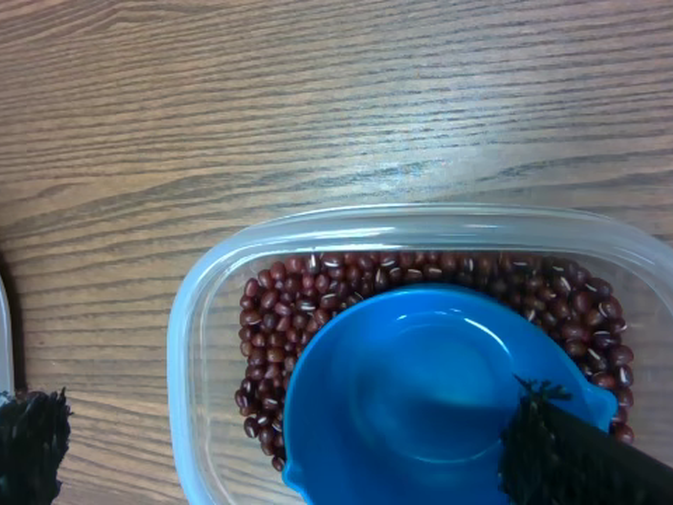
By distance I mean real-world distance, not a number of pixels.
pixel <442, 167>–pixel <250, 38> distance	10.8 cm
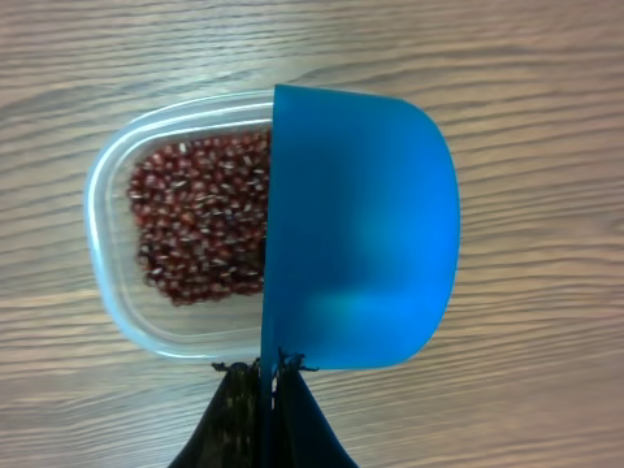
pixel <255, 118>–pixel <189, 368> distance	17.5 cm
